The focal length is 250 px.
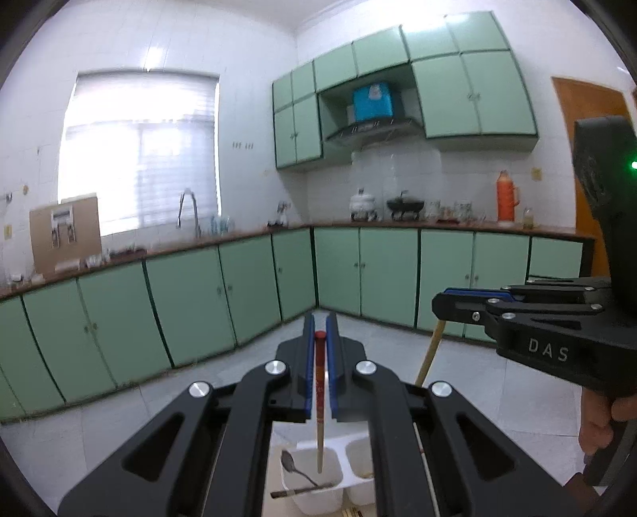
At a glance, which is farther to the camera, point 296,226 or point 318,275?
point 318,275

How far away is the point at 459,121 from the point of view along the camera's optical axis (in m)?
1.164

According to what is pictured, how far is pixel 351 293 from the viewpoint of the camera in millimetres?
1948

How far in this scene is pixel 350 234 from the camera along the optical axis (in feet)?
6.016

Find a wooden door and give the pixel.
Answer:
(588, 103)

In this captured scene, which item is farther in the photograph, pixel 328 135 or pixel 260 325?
pixel 328 135

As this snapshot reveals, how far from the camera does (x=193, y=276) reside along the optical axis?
1.332 metres

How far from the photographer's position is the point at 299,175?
2.649 metres

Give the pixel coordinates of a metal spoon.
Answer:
(293,469)

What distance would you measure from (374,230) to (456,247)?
23.16 inches

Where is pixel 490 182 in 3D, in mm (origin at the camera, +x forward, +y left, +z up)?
(1473, -1309, 605)

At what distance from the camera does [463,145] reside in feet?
4.595

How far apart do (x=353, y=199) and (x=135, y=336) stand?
6.122 ft

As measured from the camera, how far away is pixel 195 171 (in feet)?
5.833

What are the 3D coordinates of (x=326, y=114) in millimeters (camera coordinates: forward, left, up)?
(1961, -59, 1343)

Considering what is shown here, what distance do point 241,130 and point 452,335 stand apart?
248.6 centimetres

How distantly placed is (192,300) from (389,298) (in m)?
1.333

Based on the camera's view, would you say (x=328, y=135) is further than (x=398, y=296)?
Yes

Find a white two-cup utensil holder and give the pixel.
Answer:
[315,493]

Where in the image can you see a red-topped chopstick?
[319, 398]

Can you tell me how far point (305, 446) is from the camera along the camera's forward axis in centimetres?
25.3
